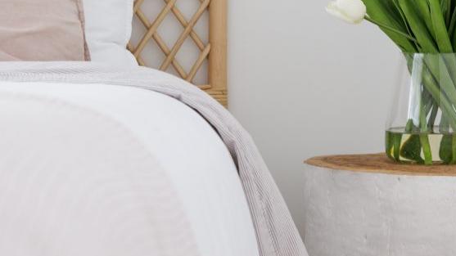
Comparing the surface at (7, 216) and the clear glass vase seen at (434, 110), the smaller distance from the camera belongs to the surface at (7, 216).
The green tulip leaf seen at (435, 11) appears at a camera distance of 2.1 m.
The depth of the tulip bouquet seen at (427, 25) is 2.1 m.
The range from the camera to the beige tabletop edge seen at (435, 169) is 2.0 m.
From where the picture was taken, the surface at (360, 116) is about 2.4 m away.
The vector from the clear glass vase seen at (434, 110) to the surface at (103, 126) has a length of 0.8 m.
